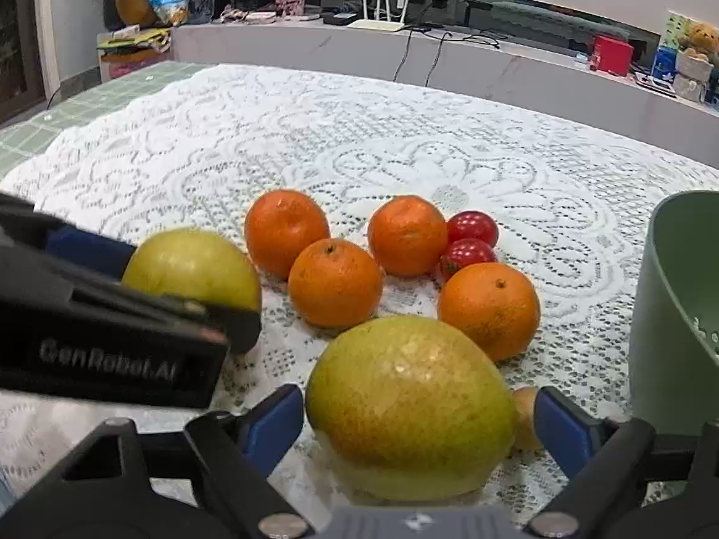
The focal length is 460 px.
Operator: Is the breadth of the large yellow-green fruit at pixel (411, 409) smaller than 100 millimetres?
Options: Yes | No
Robot: Yes
Operator: Please tell me the depth of the large yellow-green fruit at pixel (411, 409) as seen from the camera.
Options: 123 millimetres | 59 millimetres
Robot: 123 millimetres
